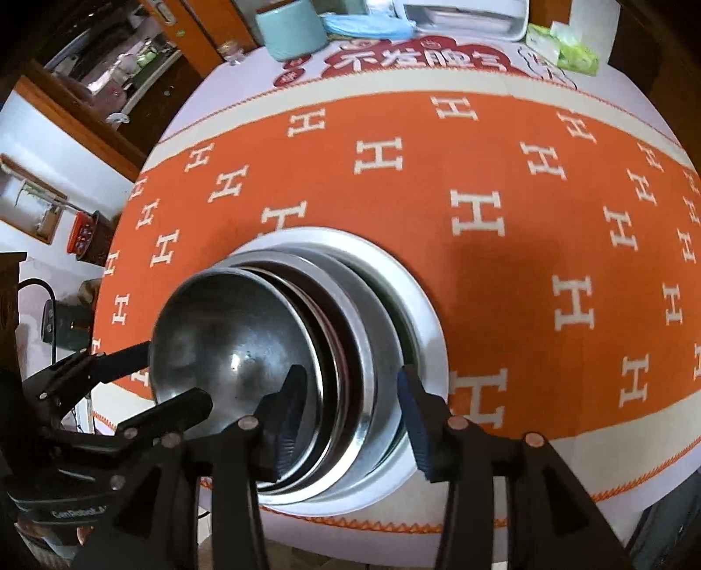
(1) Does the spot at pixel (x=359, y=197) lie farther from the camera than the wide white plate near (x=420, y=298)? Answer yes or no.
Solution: Yes
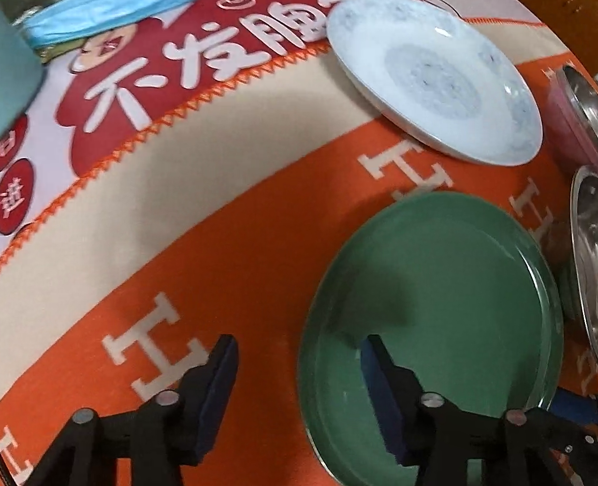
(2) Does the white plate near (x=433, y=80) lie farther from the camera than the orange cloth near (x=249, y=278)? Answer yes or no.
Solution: Yes
